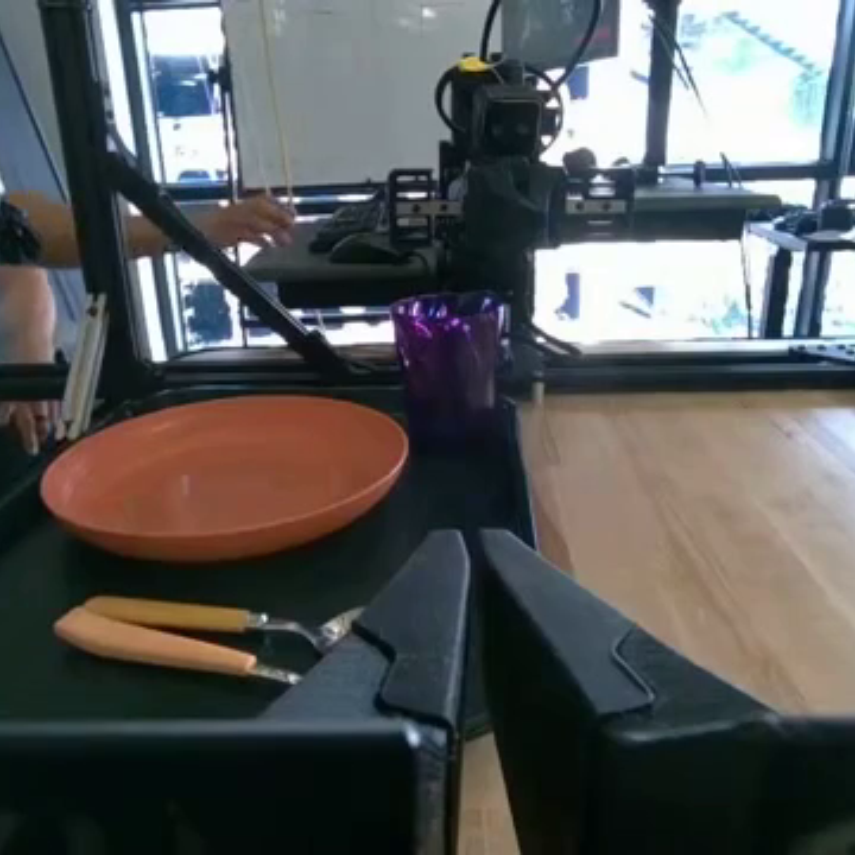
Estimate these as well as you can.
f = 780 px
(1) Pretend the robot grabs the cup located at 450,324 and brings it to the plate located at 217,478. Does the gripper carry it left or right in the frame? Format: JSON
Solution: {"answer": "left"}
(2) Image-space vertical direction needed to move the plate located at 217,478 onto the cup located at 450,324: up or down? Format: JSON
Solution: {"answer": "up"}
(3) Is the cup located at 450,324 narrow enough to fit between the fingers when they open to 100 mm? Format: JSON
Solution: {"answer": true}
